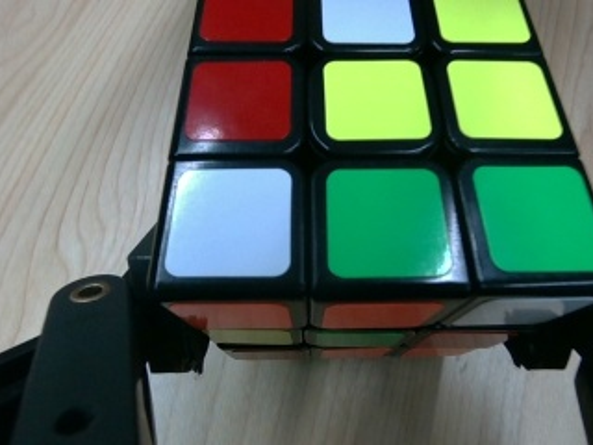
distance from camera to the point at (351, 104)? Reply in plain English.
The depth of the point at (351, 104) is 0.069 metres.
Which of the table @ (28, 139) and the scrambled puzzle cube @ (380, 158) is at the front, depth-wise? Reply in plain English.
Weighing the table @ (28, 139) against the scrambled puzzle cube @ (380, 158) for camera distance, the nearer is the scrambled puzzle cube.
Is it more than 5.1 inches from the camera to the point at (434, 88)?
No.
